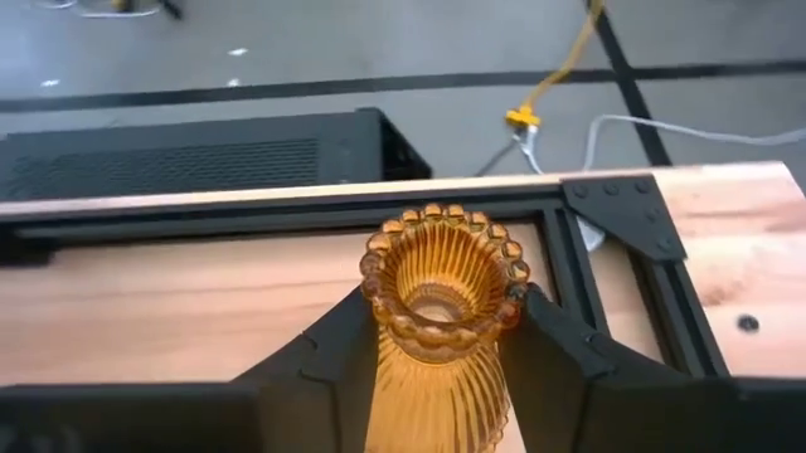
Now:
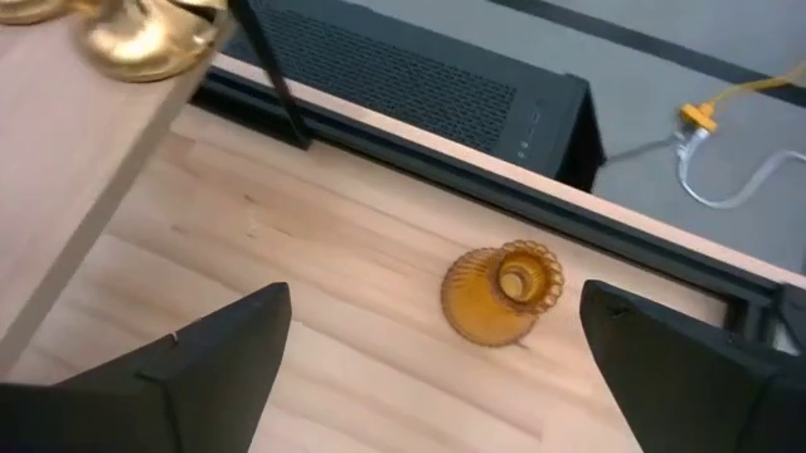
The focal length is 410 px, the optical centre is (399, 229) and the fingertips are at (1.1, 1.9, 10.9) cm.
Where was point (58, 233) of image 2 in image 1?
out of view
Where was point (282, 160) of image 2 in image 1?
[19, 289]
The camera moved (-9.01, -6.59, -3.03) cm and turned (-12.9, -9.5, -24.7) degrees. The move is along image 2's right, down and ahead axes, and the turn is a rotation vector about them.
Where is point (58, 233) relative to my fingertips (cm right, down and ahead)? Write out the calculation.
Same point in image 1: out of view, so can't triangulate
Depth ≈ 15.4 cm
Right of the camera ≈ -13.0 cm
Down from the camera ≈ 0.2 cm
From the fingertips = (right, down, depth) - fingertips = (-13.0, 0.2, 15.4) - (1.1, 1.9, 10.9) = (-14.1, -1.7, 4.5) cm
If I closed now, would that point be between the fingertips? no
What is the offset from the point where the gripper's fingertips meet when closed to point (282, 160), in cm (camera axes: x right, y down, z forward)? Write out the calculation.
Same point in image 1: (19, 289)
Lens distortion: small
With the camera's turn undone = (19, 289) rotated by (12.9, 9.5, 24.7) degrees = (145, 61)
Shift in x = 145 - 282 = -137 px
Pixels from centre = 145 - 399 = -254 px
Depth = (focal length × move right - pixels from centre × move ahead) / shift = (410 × (-9.01) - (-254) × (-3.03)) / (-137) = (-3694.1 - 769.62) / (-137) = -4463.72 / (-137) = 32.6 cm
Right of the camera = (x - centre x) × depth / focal length = (282 - 399) × 32.6 / 410 = -9.3 cm
Down from the camera = (y - centre y) × depth / focal length = (160 - 229) × 32.6 / 410 = -5.5 cm
From the fingertips = (right, down, depth) - fingertips = (-9.3, -5.5, 32.6) - (1.1, 1.9, 10.9) = (-10.4, -7.4, 21.7) cm
If I closed now, would that point be between the fingertips? no
